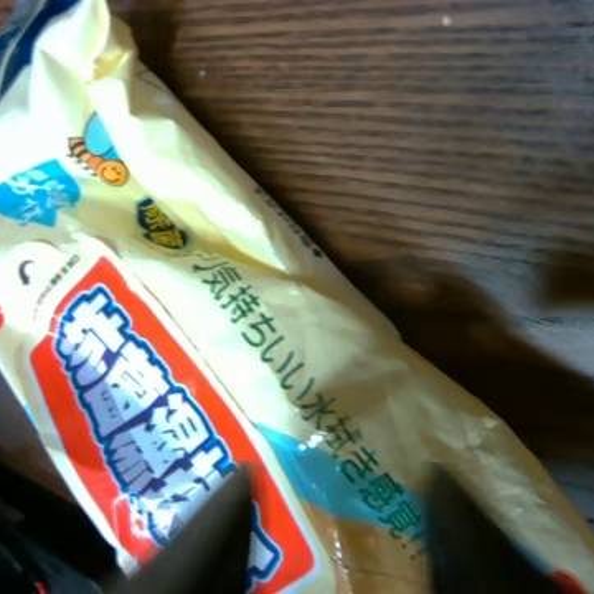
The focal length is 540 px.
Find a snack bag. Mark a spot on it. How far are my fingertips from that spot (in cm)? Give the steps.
Where the fingertips would meet: at (335, 491), depth: about 9.5 cm
Snack bag: at (197, 355), depth: about 10.9 cm
Forward = object depth - fingertip depth = 10.9 - 9.5 = 1.4 cm
Right of the fingertips: about -2.8 cm
Down from the fingertips: about -2.2 cm
Distance = sqrt(forward^2 + right^2 + down^2) = sqrt(1.4^2 + (-2.8)^2 + (-2.2)^2) = 3.8 cm
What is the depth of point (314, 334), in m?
0.11
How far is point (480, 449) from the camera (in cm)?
10.2
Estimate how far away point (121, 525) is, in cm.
11.6
